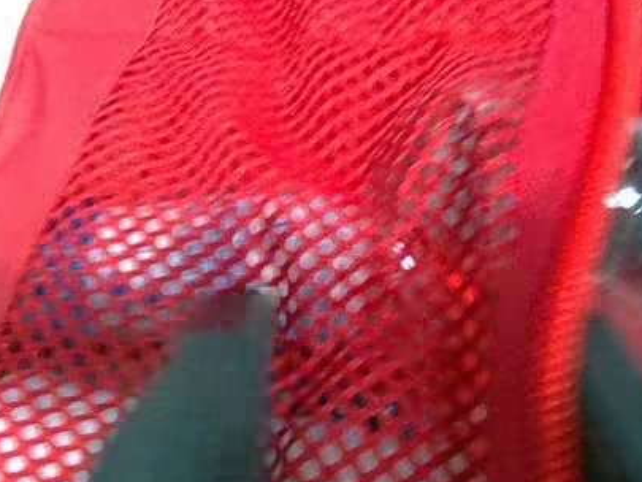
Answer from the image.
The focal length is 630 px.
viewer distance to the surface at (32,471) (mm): 88
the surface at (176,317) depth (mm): 97
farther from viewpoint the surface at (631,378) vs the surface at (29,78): surface at (29,78)
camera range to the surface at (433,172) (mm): 93
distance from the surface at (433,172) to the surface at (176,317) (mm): 45
